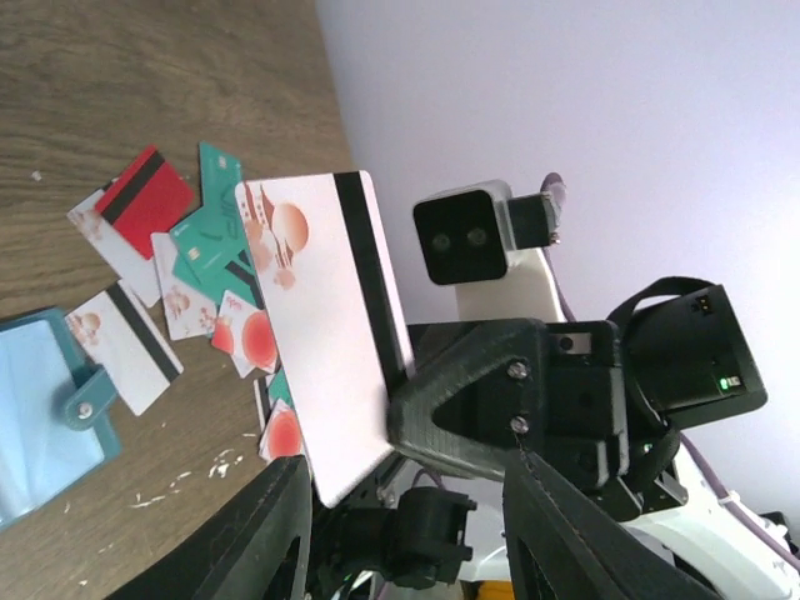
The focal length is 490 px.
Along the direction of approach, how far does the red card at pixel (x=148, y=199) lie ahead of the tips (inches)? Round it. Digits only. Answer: 12
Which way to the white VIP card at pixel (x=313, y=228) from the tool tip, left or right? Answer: left
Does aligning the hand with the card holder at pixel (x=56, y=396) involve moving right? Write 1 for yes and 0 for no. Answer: 0
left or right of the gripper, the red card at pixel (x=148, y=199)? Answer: left
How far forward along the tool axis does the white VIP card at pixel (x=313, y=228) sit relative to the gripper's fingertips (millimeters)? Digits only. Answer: 57
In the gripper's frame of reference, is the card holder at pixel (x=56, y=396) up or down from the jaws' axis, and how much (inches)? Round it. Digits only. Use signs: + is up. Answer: -4
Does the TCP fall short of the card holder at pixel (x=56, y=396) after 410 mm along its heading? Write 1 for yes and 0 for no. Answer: 0
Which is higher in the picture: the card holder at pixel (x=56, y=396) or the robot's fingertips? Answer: the card holder at pixel (x=56, y=396)
